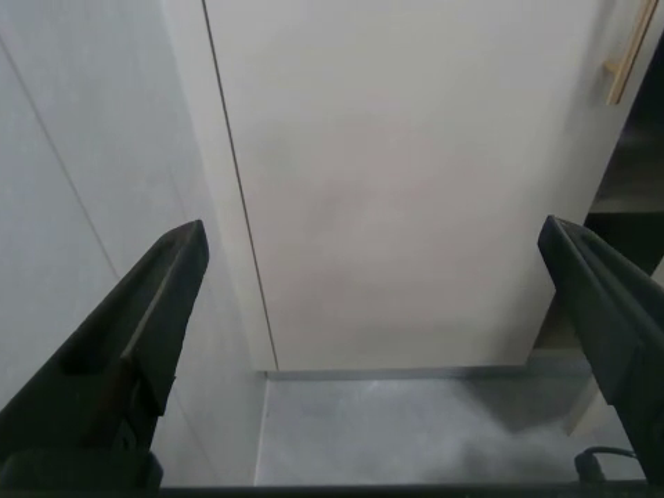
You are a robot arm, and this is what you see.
Operator: Give me the depth of the surface at (610, 61).
A) 125 millimeters B) 225 millimeters C) 70 millimeters D) 403 millimeters
Robot: D) 403 millimeters
Operator: Give me the depth of the surface at (329, 295).
A) 305 millimeters B) 609 millimeters
Robot: B) 609 millimeters
Operator: Give me the depth of the surface at (412, 76).
A) 832 millimeters B) 415 millimeters C) 3343 millimeters D) 1668 millimeters
Robot: B) 415 millimeters
Operator: Give me the depth of the surface at (90, 220).
A) 257 millimeters B) 462 millimeters C) 829 millimeters
Robot: A) 257 millimeters
Operator: Give me the depth of the surface at (256, 396).
A) 2013 millimeters B) 431 millimeters C) 1204 millimeters D) 721 millimeters
Robot: D) 721 millimeters
Operator: Give me the depth of the surface at (547, 406).
A) 1647 millimeters B) 7401 millimeters C) 777 millimeters D) 3491 millimeters
Robot: C) 777 millimeters
Operator: What's the straight distance from the surface at (547, 406) over to the surface at (90, 220)?
A) 790 millimeters B) 1269 millimeters
Robot: A) 790 millimeters
